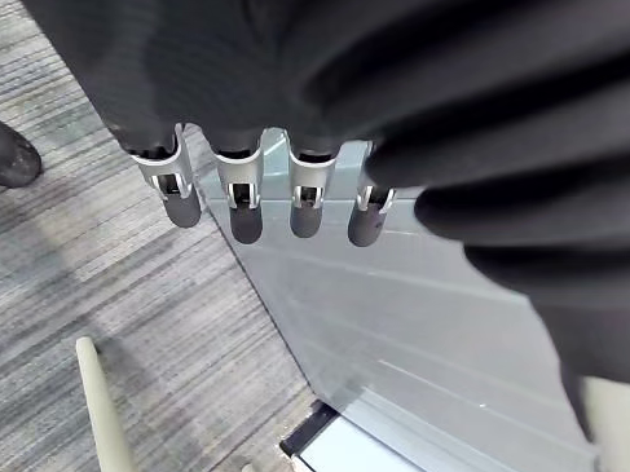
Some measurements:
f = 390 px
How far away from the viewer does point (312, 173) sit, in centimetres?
Approximately 14.6 centimetres.

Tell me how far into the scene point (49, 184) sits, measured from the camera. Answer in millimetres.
Approximately 529 millimetres.

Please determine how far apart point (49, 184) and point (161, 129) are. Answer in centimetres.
Approximately 53.3 centimetres.

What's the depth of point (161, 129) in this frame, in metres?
Approximately 0.100 metres.

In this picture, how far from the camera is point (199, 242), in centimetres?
Approximately 63.4 centimetres.

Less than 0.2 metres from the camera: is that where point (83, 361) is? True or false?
False.

